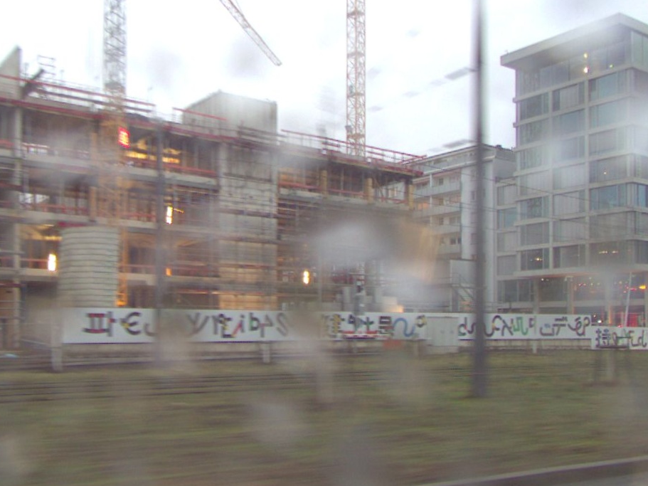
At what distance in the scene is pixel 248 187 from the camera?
56953mm

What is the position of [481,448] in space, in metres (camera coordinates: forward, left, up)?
(8.00, -1.70, -2.18)

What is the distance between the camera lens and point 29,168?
45610mm

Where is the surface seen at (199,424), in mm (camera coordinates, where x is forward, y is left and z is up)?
(9836, 1795, -2512)

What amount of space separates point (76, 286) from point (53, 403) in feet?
93.7

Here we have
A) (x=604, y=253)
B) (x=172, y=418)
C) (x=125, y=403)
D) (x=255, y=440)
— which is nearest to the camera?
(x=255, y=440)

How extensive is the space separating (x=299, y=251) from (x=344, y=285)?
1419 cm

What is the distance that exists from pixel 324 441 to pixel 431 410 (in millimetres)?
4000

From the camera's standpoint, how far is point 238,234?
2109 inches

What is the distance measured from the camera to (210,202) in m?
55.3

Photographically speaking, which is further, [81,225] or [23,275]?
[23,275]

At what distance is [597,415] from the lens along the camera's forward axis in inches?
470

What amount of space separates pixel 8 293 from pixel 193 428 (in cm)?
3919

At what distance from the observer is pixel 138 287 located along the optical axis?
54.6 meters

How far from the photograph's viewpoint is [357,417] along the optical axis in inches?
432

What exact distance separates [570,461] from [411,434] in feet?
6.64

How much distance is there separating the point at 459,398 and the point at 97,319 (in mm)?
29411

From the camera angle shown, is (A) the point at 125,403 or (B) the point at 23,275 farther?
(B) the point at 23,275

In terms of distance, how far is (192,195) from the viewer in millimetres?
57004

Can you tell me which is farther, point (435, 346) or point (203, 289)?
point (203, 289)

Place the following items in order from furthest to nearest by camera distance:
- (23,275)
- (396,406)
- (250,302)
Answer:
(250,302), (23,275), (396,406)

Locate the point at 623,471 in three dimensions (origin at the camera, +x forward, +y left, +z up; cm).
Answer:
(752, -293, -221)

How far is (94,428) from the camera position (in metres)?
9.16
